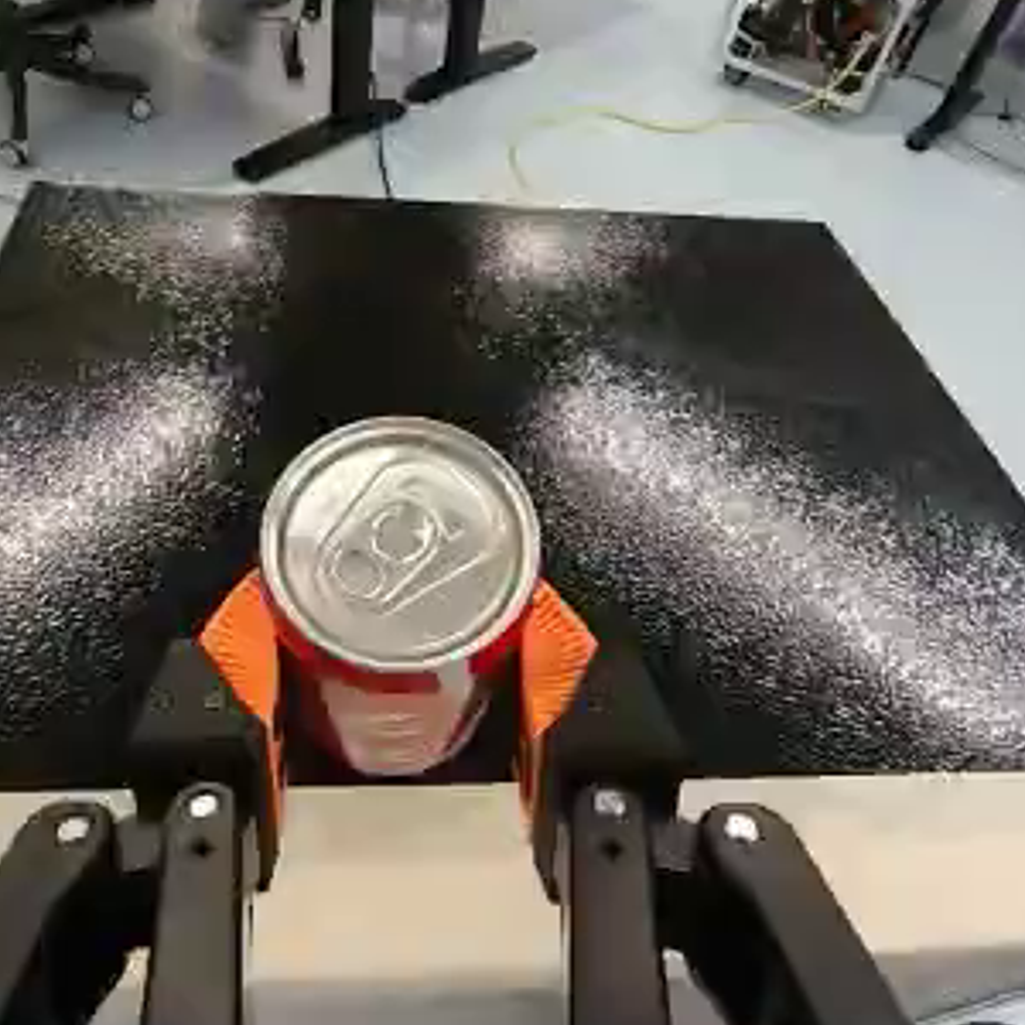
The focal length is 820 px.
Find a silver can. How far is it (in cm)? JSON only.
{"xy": [404, 544], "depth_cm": 17.6}
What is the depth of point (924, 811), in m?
0.257
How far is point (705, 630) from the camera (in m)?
0.297
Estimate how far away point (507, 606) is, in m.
0.168
